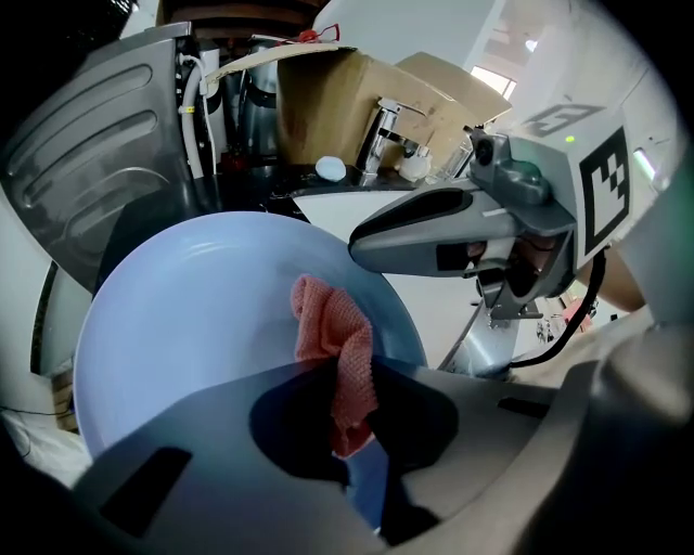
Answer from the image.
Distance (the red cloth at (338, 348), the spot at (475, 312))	22.2 cm.
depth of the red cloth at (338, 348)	9.9 cm.
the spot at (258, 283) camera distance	13.4 cm.
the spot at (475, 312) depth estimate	20.6 cm.
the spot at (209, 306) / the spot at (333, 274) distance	11.0 cm.
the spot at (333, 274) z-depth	14.1 cm.
